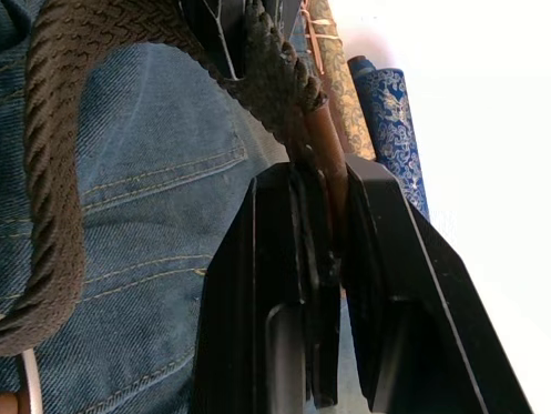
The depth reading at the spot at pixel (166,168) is 21.3 cm.
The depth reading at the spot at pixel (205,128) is 25.6 cm.
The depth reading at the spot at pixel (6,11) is 14.2 cm.
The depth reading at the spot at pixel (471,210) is 59.4 cm.
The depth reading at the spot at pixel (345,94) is 54.9 cm.
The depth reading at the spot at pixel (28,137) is 9.7 cm.
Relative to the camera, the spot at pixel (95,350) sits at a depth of 15.0 cm.
